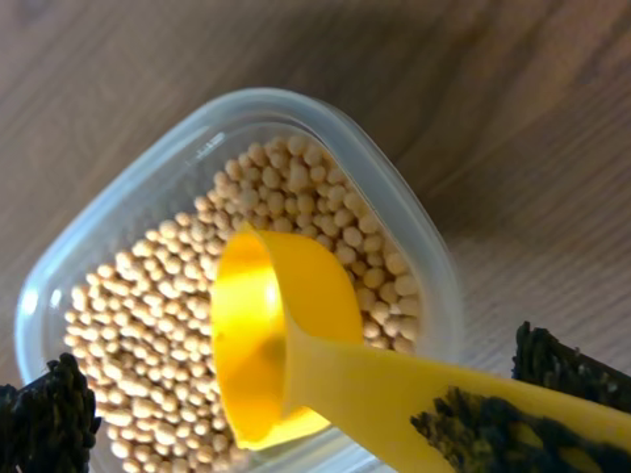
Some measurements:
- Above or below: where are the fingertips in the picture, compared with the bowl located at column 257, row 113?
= Below.
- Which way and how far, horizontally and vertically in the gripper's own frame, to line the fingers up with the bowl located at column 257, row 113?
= 0.010 meters left, 0.050 meters up.
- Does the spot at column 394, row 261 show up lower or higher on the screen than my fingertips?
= Higher.
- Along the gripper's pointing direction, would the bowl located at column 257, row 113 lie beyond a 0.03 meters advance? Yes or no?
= Yes.
